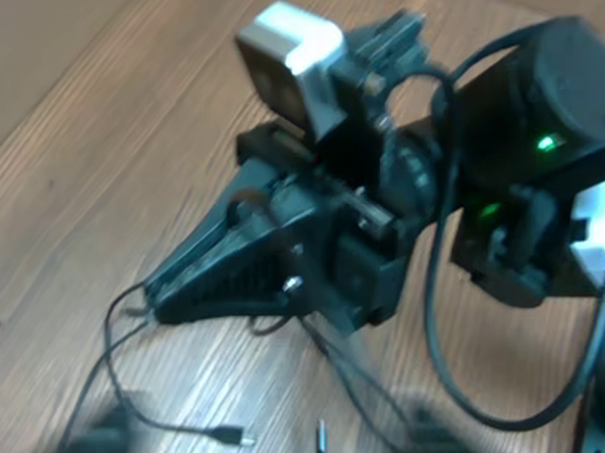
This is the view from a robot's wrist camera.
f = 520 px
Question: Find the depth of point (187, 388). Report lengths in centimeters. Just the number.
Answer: 52.7

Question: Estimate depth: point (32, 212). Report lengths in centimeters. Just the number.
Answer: 61.3

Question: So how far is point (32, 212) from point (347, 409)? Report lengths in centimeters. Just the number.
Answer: 43.3

